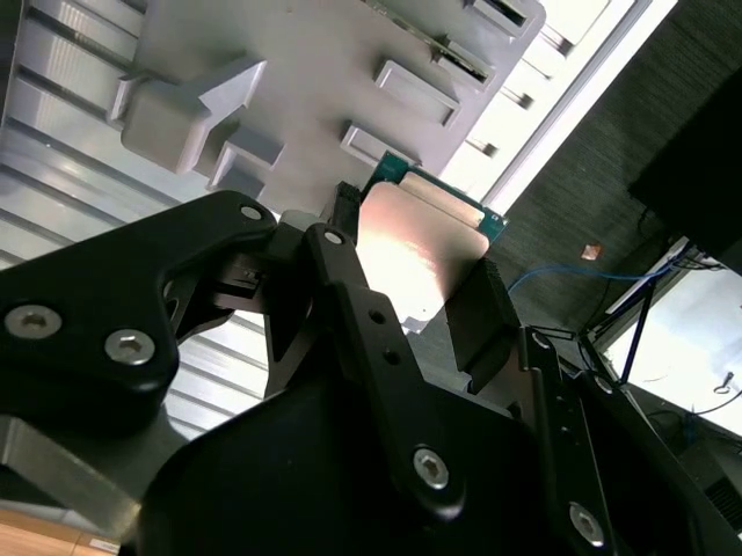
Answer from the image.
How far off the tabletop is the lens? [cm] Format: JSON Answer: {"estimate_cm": 32.4}
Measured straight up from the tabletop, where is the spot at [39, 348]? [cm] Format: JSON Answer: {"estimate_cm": 28.2}
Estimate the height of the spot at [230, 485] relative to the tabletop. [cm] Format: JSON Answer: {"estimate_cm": 29.1}
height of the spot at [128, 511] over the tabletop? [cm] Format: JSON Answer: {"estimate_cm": 29.3}
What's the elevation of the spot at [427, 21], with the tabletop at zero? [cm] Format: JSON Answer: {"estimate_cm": 0.0}
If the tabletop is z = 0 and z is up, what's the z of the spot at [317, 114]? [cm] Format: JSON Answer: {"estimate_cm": 0.0}
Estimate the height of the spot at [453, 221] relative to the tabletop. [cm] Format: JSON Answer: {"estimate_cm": 19.1}
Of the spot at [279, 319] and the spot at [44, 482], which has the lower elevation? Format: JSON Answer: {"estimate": "spot at [279, 319]"}
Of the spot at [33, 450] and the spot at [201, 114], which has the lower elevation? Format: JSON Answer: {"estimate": "spot at [201, 114]"}
